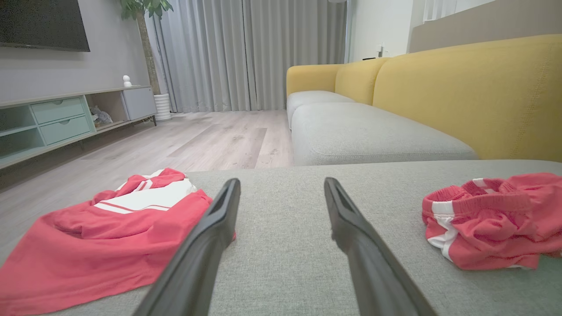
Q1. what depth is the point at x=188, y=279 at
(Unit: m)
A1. Around 0.06 meters

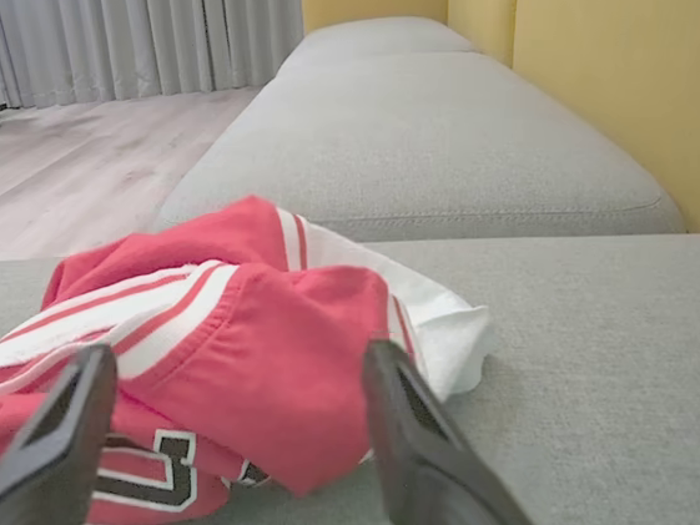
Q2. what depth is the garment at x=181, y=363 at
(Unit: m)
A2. Around 0.18 meters

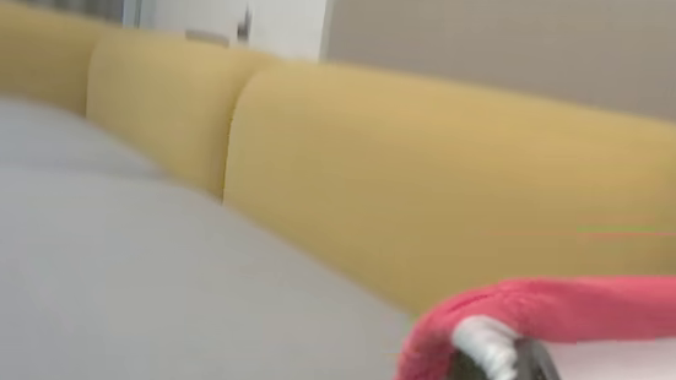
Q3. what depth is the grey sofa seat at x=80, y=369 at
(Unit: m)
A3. Around 0.52 meters

